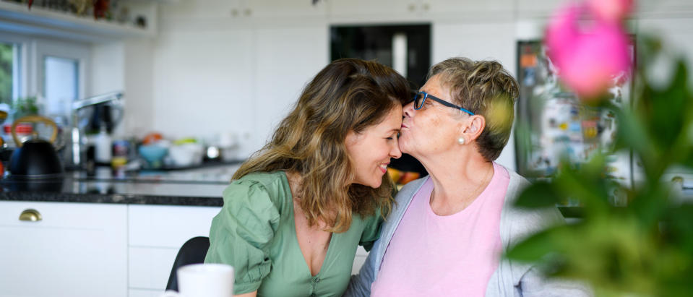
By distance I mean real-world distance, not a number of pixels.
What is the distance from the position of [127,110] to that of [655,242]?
4344mm

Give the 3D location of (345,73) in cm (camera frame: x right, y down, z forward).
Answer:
(0, -19, 141)

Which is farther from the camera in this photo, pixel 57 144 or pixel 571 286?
pixel 57 144

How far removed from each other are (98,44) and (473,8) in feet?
8.96

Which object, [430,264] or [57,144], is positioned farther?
[57,144]

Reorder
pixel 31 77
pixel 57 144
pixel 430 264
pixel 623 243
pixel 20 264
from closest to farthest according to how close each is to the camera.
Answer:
pixel 623 243, pixel 430 264, pixel 20 264, pixel 57 144, pixel 31 77

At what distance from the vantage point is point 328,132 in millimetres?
1393

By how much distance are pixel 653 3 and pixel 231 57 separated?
432 centimetres

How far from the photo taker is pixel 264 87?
4406mm

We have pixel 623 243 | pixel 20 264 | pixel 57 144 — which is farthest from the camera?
pixel 57 144

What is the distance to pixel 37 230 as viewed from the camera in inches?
85.7

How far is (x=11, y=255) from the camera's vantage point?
2195 mm

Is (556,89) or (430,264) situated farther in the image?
(430,264)

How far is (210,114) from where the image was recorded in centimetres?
455

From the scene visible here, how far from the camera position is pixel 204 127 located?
15.0 feet

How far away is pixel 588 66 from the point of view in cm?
30

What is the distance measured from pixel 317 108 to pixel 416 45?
2770 millimetres

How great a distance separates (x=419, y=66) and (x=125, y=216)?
2.51 meters

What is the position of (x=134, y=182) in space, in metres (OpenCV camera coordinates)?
(-0.98, 0.16, 2.62)

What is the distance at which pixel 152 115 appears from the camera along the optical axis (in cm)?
461

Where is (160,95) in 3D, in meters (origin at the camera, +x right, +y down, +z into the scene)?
(-1.51, -0.43, 4.62)

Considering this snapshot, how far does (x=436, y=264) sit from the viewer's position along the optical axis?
138cm

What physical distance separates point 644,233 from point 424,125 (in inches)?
43.4
